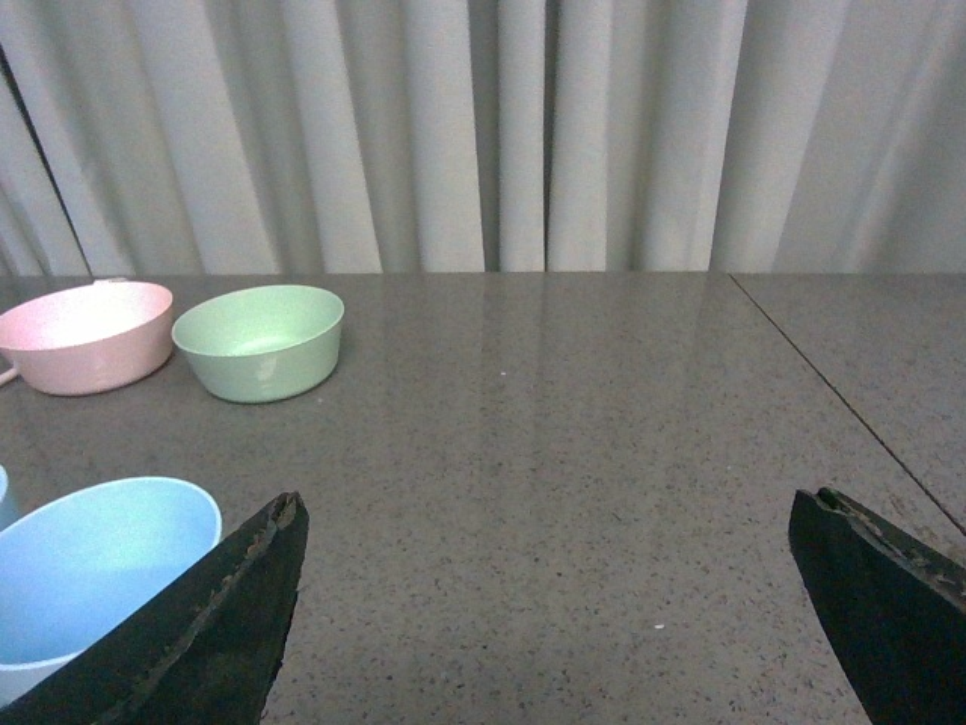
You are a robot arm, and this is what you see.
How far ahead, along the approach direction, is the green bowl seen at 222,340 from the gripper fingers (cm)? 33.8 cm
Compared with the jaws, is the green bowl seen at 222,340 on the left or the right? Left
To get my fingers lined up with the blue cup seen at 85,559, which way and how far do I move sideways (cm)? Left by 15.6 cm
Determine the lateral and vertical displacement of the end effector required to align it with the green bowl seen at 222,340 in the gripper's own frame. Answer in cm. Left by 21.2 cm, down by 14.4 cm
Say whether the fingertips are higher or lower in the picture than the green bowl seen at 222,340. Lower
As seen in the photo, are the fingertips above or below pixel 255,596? Above
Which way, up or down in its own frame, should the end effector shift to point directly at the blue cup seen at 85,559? Down
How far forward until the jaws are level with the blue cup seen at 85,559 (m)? 0.079 m
